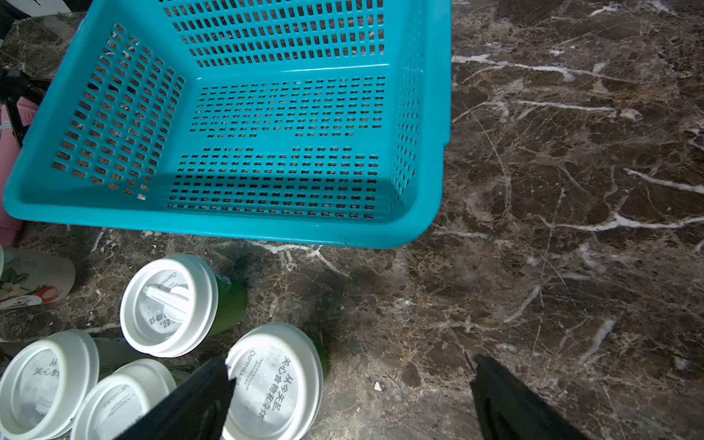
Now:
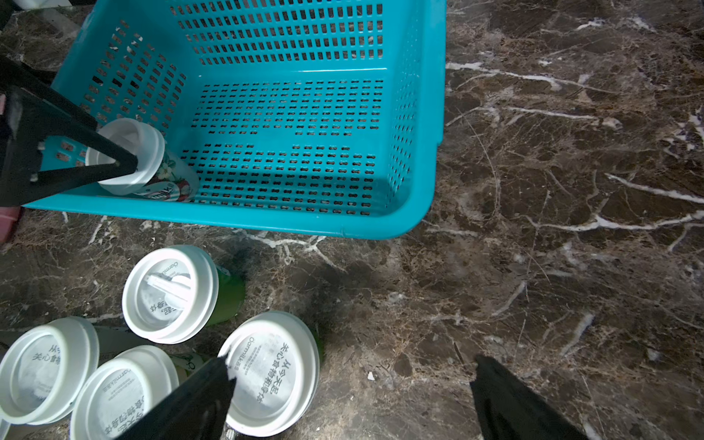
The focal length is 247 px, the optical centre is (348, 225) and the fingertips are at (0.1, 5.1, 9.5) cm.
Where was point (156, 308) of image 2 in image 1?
[155, 321]
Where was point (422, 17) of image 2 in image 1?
[425, 9]
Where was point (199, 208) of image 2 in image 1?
[197, 217]
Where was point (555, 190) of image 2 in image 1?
[570, 188]
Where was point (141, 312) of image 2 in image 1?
[139, 325]
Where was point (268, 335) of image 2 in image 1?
[269, 349]
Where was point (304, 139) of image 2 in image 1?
[304, 140]
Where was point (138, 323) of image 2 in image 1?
[136, 337]
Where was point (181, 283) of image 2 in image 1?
[180, 294]
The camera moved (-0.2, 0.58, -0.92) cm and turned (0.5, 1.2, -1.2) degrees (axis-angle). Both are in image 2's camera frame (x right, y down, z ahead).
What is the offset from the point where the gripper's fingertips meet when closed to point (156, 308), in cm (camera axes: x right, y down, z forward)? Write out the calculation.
Match in image 1: (155, 321)
Lens distortion: small, but non-square pixels can throw off triangulation
Depth by eye ≈ 19.5 cm
Right of the camera ≈ -15.2 cm
Down from the camera ≈ 6.1 cm
From the fingertips = (right, down, depth) - fingertips = (-15.2, 6.1, 19.5) - (0.1, 5.1, 9.5) = (-15.3, 1.0, 10.0) cm
If I closed now, would that point be between the fingertips? no
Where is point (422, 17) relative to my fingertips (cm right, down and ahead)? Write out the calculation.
Match in image 1: (425, 9)
Lens distortion: small
With the camera's turn undone = (425, 9) rotated by (-0.5, -1.2, 1.2) degrees = (423, 16)
Disparity in x = 423 - 422 = 1 px, too small to triangulate
Depth by eye ≈ 19.3 cm
Right of the camera ≈ 5.8 cm
Down from the camera ≈ -15.2 cm
From the fingertips = (right, down, depth) - fingertips = (5.8, -15.2, 19.3) - (0.1, 5.1, 9.5) = (5.7, -20.3, 9.8) cm
If I closed now, would that point be between the fingertips? no
